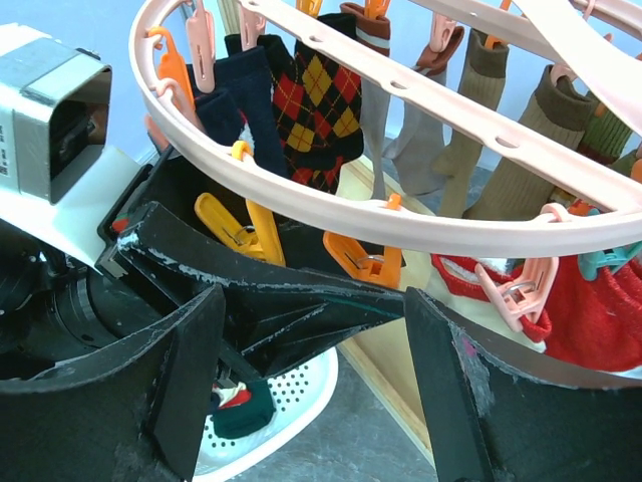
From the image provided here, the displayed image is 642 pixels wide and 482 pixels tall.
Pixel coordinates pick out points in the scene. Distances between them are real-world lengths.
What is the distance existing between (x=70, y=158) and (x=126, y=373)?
11.1cm

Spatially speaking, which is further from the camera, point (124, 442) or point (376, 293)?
point (376, 293)

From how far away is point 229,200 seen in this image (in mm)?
188

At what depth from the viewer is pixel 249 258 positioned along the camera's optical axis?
165mm

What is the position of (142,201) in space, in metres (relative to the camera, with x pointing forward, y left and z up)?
(0.157, 0.071, 0.016)

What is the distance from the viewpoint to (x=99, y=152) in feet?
0.537

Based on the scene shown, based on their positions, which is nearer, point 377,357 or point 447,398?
point 447,398

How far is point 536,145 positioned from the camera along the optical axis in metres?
0.165

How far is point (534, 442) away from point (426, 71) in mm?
408

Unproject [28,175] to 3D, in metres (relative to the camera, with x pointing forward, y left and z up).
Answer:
(0.134, 0.101, 0.023)

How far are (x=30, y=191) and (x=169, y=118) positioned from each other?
60 millimetres

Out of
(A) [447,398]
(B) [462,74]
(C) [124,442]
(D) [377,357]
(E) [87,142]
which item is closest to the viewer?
(C) [124,442]

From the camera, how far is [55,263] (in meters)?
0.193

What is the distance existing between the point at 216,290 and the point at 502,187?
38.5cm

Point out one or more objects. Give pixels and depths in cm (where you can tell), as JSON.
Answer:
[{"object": "red sock", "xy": [592, 312]}, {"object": "navy sock", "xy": [256, 101]}, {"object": "argyle sock", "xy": [316, 110], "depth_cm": 42.8}, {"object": "hanger", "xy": [451, 223]}]

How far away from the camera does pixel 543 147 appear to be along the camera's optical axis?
0.164 metres

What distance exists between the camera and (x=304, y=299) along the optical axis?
171 mm

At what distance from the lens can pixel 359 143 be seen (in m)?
0.497
